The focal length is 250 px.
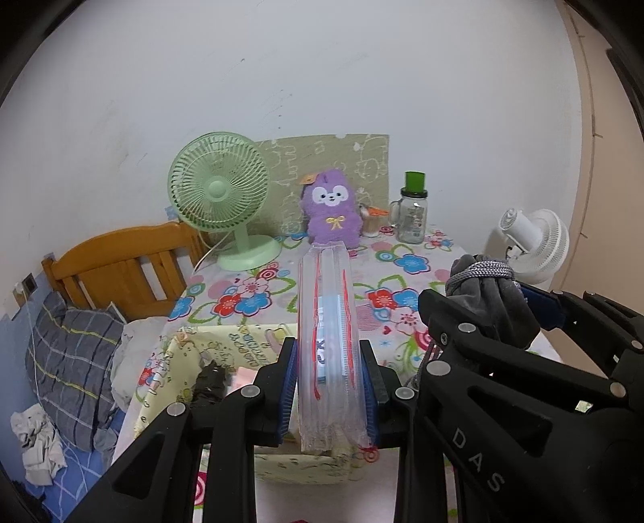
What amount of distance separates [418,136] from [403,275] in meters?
0.44

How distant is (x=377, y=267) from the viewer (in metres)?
0.54

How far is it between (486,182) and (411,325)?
2.194 ft

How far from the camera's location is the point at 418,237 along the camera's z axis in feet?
2.01

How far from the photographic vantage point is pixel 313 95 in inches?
20.35

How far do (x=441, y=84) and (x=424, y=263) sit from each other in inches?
21.98

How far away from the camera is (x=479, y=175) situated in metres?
0.67

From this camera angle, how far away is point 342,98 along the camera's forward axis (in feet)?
1.73

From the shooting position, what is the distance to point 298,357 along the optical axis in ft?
0.35

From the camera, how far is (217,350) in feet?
0.91

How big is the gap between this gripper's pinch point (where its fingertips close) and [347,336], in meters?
0.03

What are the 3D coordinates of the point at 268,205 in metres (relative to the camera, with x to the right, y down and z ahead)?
(-0.160, -0.217, 0.676)

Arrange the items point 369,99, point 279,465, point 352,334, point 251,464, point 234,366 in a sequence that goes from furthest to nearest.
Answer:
point 369,99 > point 234,366 > point 279,465 > point 352,334 > point 251,464

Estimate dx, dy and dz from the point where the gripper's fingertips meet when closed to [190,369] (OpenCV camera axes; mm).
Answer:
(-165, 74, 131)

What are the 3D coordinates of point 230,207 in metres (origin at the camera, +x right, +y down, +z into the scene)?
(-0.186, -0.146, 0.454)

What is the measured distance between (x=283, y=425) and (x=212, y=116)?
71.8 centimetres

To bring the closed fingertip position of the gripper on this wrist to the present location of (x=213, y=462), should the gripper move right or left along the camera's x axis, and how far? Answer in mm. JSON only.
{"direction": "left", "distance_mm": 27}

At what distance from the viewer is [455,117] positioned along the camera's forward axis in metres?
0.56

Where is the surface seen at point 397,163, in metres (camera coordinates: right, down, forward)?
(0.212, -0.343, 0.644)

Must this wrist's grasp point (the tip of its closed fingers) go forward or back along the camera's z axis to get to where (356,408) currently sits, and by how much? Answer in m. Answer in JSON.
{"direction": "back", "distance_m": 0.043}

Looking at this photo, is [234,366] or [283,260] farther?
[283,260]

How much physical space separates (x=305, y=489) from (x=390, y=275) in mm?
422

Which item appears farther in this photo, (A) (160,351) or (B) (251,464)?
(A) (160,351)

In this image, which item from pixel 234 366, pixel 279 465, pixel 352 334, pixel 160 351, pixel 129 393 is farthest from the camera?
pixel 129 393

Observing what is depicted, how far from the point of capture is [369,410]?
7.5 centimetres

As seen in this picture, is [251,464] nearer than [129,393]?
Yes

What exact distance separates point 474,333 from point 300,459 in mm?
145
